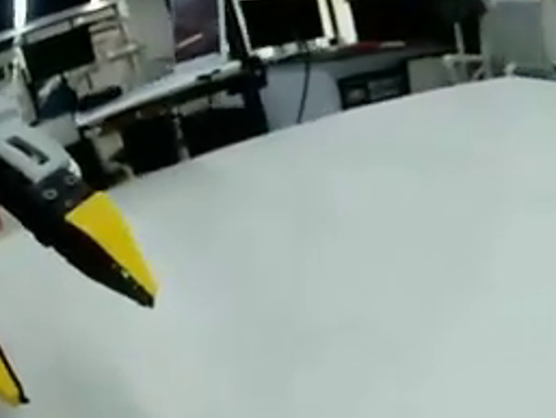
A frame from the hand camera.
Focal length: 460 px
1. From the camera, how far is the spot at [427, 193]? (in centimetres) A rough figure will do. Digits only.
39
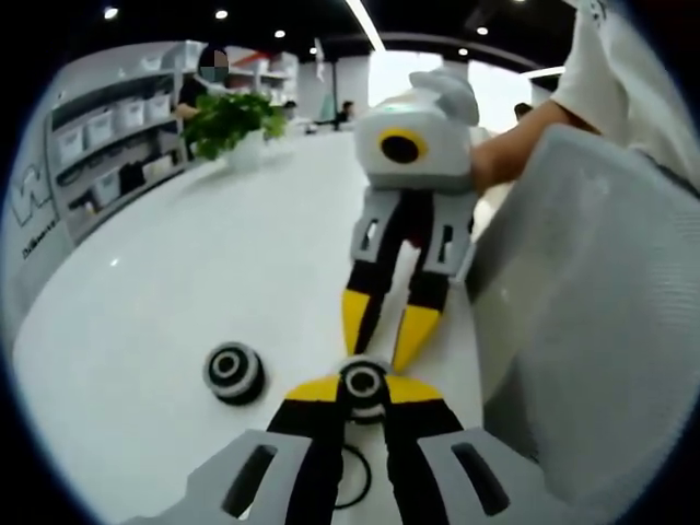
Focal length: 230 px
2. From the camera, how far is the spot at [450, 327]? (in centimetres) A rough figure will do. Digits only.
17
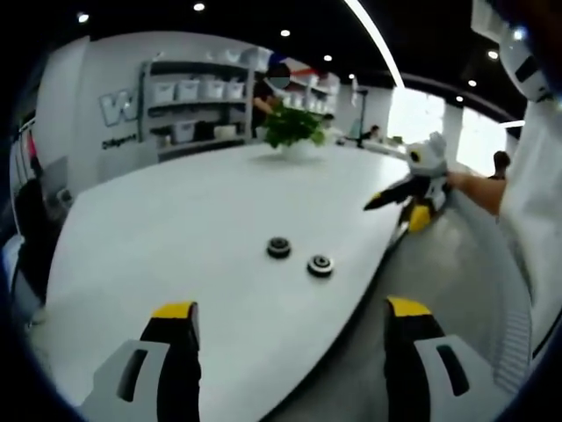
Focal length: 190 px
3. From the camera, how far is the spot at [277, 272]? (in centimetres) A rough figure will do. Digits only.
29
